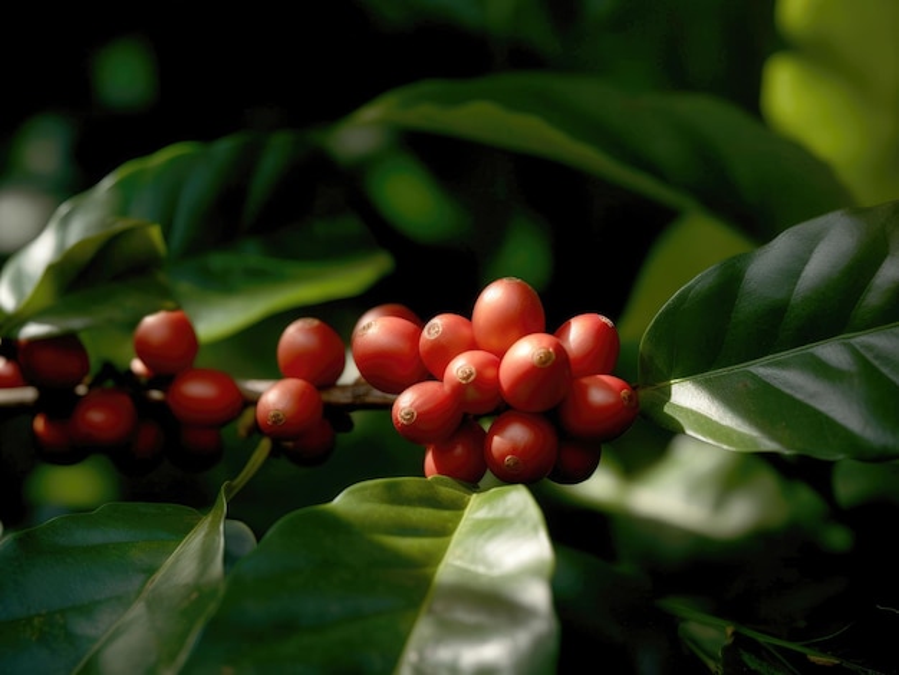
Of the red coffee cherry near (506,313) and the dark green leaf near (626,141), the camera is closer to the red coffee cherry.
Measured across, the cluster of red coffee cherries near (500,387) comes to 5 cm.
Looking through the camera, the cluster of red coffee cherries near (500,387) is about 23 cm away.
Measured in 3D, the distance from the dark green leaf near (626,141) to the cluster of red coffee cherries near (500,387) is 12 cm.
